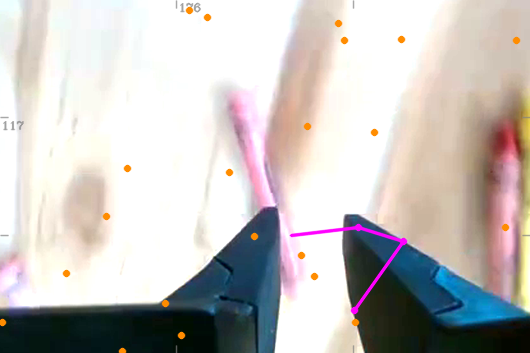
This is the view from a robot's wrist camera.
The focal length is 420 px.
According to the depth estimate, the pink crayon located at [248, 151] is 15.4 cm from the camera.
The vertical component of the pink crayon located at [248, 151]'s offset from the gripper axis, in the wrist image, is 0.4 cm up.
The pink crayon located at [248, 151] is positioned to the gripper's left.
